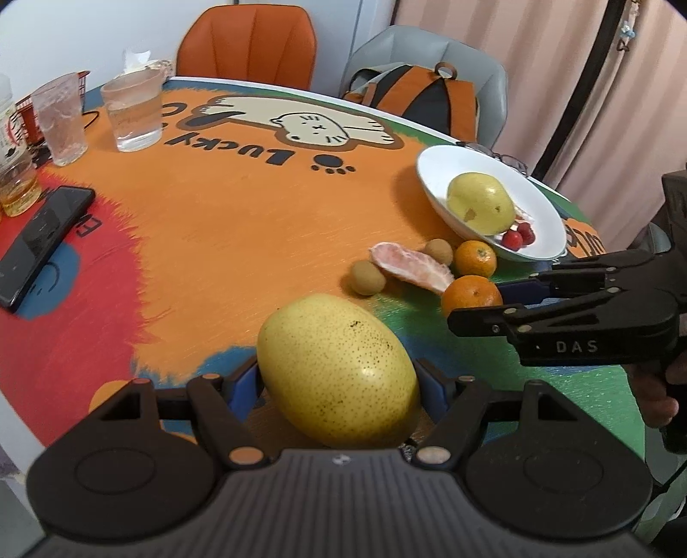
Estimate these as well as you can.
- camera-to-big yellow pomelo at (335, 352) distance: 11.4 cm
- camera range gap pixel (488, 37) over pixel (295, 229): 71.1 cm
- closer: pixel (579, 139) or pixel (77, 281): pixel (77, 281)
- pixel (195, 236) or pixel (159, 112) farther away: pixel (159, 112)
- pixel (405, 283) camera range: 27.0 cm
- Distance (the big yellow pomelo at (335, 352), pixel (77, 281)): 25.2 cm
